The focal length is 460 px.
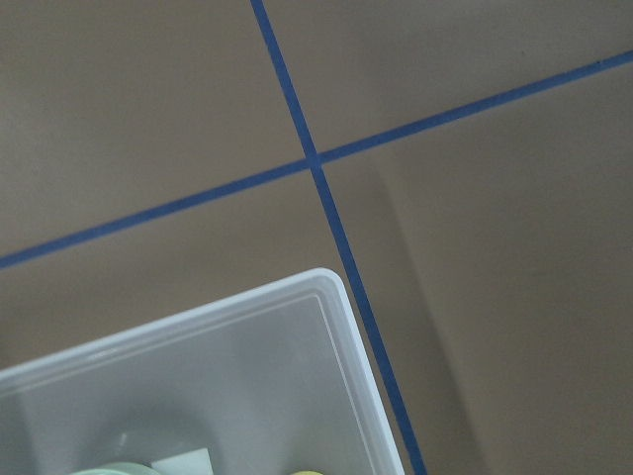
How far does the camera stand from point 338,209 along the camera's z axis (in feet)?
1.363

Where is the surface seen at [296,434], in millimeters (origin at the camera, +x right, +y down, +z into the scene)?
(-17, 162, 384)

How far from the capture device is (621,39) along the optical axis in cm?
41.9

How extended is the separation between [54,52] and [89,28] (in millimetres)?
43

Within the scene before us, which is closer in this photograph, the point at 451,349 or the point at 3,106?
the point at 451,349

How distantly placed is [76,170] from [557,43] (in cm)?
46.9

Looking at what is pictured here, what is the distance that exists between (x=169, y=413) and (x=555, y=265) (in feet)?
1.158

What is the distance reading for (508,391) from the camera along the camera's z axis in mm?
378

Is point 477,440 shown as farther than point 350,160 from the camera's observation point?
No

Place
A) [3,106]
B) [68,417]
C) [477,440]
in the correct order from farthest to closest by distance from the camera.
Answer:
1. [3,106]
2. [68,417]
3. [477,440]

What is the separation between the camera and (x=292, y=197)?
420 mm

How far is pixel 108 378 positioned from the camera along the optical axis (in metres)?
0.405

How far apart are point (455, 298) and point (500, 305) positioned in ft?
0.124

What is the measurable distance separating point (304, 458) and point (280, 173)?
0.247 meters

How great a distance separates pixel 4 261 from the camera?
43.2 centimetres

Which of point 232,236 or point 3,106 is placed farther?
point 3,106

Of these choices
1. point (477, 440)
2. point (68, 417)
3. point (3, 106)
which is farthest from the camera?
point (3, 106)

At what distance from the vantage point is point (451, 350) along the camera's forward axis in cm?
38.7

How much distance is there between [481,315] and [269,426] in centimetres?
20.1

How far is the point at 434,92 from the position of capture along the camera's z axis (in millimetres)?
426

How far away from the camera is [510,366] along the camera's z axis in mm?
381

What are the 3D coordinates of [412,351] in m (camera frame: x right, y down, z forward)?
(0.081, 0.094, 0.389)

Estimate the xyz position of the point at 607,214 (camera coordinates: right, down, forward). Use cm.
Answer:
(25.0, -2.2, 39.5)
